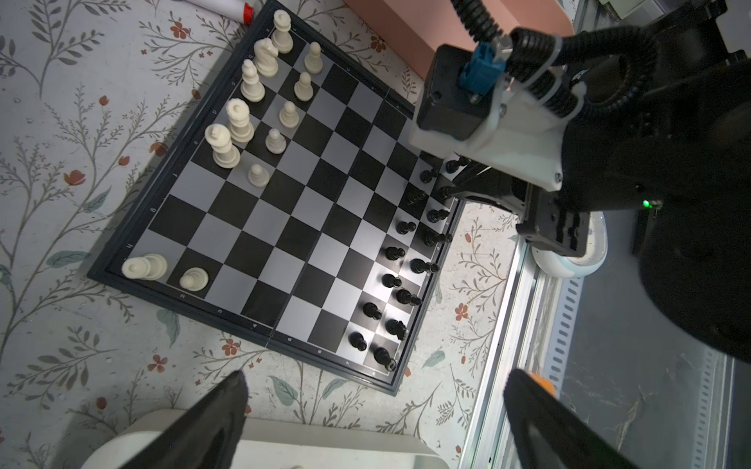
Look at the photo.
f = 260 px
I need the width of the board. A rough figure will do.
22cm
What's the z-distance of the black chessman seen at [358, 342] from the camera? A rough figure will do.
22cm
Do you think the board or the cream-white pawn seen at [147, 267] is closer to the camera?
The cream-white pawn
